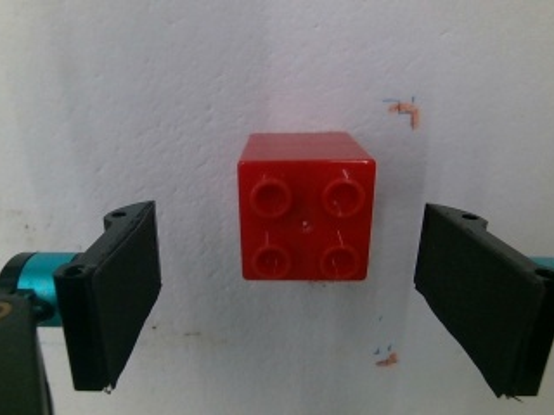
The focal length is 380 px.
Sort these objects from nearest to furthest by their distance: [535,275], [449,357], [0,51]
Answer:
1. [535,275]
2. [0,51]
3. [449,357]

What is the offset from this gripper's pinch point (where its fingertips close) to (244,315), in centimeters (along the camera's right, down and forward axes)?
(-1.5, 3.6, 3.2)

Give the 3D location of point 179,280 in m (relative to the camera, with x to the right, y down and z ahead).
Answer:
(-0.037, 0.028, 0.140)

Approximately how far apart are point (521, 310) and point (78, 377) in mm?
83

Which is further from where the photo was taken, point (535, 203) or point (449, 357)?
point (449, 357)

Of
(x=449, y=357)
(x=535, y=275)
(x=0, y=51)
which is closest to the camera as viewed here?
(x=535, y=275)

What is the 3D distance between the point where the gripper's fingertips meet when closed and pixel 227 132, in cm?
3.7

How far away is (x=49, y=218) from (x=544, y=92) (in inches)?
6.67

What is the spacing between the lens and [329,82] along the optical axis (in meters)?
0.117

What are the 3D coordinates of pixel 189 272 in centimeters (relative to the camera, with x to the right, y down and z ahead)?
(-3.3, 2.4, 13.9)

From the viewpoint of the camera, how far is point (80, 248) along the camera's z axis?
0.136 m

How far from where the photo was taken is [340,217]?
0.278 ft

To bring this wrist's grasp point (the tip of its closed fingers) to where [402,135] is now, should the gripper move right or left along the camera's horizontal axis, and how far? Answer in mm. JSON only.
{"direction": "right", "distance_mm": 37}

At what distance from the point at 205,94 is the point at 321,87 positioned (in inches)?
1.44

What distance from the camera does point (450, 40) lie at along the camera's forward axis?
113mm

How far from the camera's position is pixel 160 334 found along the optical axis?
0.148m

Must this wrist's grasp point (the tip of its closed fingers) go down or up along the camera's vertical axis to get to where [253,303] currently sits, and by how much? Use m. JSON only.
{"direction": "down", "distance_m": 0.030}

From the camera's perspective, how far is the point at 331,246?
3.48 inches

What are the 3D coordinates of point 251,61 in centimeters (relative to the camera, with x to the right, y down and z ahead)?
(-0.8, -4.5, 11.5)

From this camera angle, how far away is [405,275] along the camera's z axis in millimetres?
139

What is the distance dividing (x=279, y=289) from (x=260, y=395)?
0.053 m

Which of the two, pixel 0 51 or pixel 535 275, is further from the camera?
pixel 0 51

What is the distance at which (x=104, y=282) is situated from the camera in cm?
6.9

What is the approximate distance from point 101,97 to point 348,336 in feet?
0.409

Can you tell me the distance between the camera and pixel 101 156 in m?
0.124

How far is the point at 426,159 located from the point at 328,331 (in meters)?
0.073
